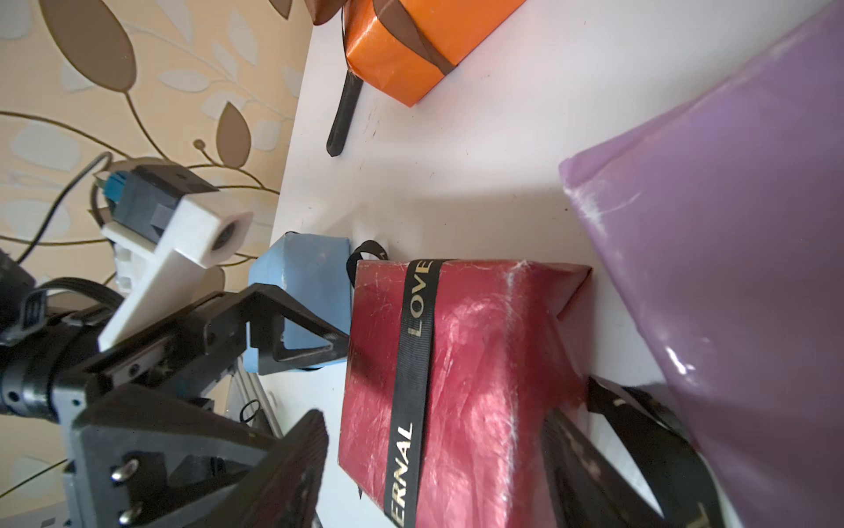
Left of the end effector or right of it, where's the lilac box at 731,274?

My answer: right.

Point the gripper at the lilac box at 731,274: going by the camera picture, up or down?

Should be up.

